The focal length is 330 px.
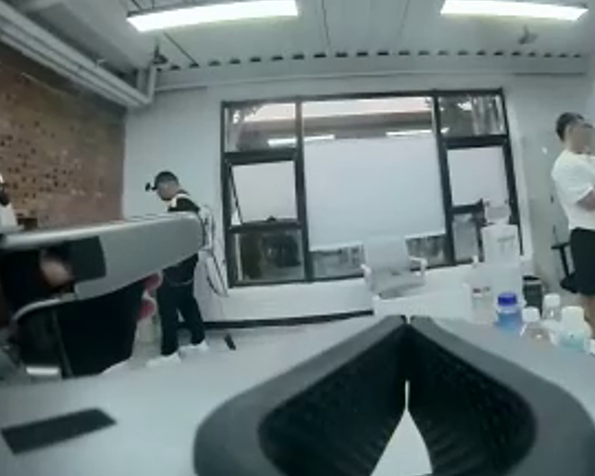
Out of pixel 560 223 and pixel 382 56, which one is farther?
pixel 382 56

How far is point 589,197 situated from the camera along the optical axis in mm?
1431

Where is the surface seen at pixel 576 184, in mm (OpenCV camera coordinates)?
(1600, -247, 1475)

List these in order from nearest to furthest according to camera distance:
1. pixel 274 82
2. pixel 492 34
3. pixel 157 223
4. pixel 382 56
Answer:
pixel 157 223, pixel 492 34, pixel 382 56, pixel 274 82

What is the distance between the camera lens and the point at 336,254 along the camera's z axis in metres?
3.973

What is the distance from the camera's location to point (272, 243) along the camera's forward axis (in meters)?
4.085

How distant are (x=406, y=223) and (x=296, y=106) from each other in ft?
6.370

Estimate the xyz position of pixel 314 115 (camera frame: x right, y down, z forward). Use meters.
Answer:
(0.151, -1.449, 3.862)

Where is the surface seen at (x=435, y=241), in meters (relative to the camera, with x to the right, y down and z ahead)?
(1.611, 0.084, 3.775)

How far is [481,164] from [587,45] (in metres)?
2.057

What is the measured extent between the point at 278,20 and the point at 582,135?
8.817ft

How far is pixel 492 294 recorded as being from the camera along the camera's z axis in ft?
9.909

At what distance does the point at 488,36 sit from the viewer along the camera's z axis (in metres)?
2.659

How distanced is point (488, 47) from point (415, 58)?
87.9cm

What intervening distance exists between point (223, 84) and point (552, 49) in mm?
4073

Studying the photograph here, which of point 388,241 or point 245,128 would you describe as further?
point 245,128

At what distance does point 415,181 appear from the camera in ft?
12.291

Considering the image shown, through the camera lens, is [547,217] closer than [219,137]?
Yes

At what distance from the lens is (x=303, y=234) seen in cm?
398.3

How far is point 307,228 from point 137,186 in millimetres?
2086

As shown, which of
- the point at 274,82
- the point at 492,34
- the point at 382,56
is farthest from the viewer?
the point at 274,82

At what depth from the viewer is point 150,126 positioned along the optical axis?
3.995 m

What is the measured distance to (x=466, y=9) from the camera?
1.718 meters
